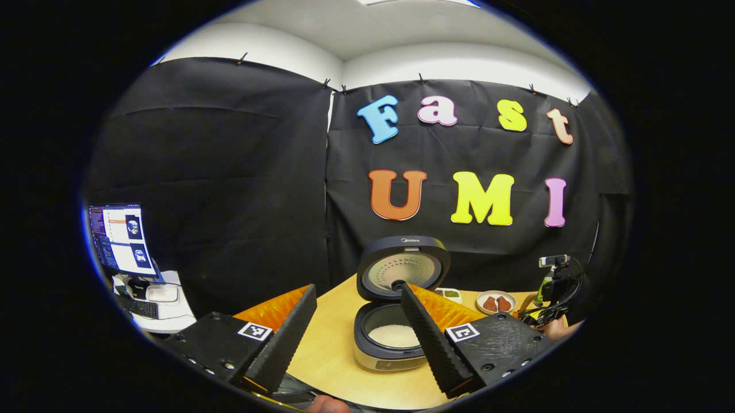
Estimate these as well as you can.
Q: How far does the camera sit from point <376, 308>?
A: I'd estimate 413 mm.
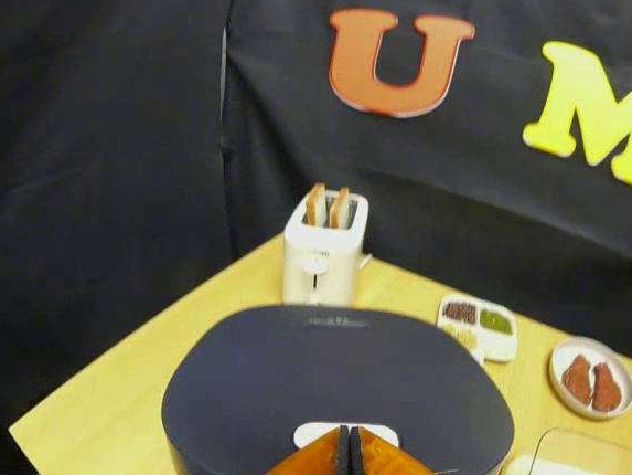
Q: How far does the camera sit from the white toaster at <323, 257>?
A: I'd estimate 484 mm.
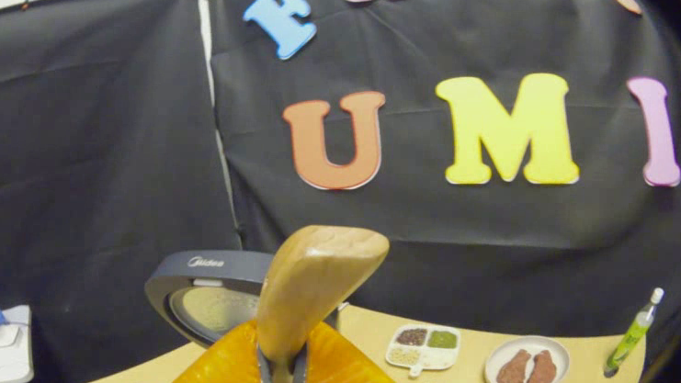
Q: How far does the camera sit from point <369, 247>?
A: I'd estimate 91 mm.
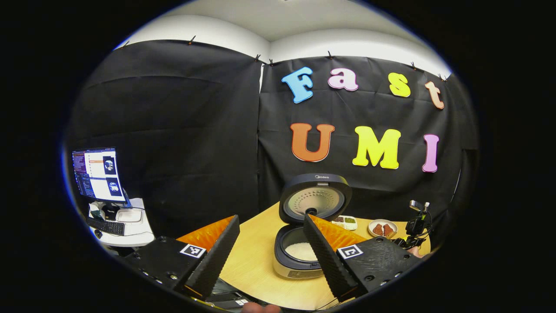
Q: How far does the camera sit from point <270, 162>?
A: I'd estimate 1078 mm.
